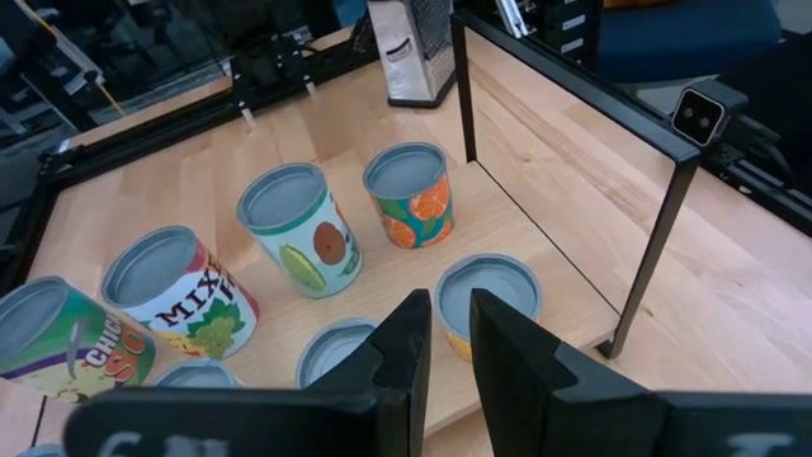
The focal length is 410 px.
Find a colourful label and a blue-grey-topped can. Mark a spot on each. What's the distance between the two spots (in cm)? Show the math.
Colourful label: pixel (419, 216), depth ≈ 30.6 cm
Blue-grey-topped can: pixel (288, 211), depth ≈ 27.8 cm
Difference across the image ≈ 8.9 cm
Depth difference = 30.6 - 27.8 = 2.8 cm
Distance = √(difference across the image² + depth difference²) = √(8.9² + 2.8²) = 9.3 cm
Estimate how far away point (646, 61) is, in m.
1.054
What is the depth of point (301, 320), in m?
0.311
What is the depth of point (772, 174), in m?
0.357
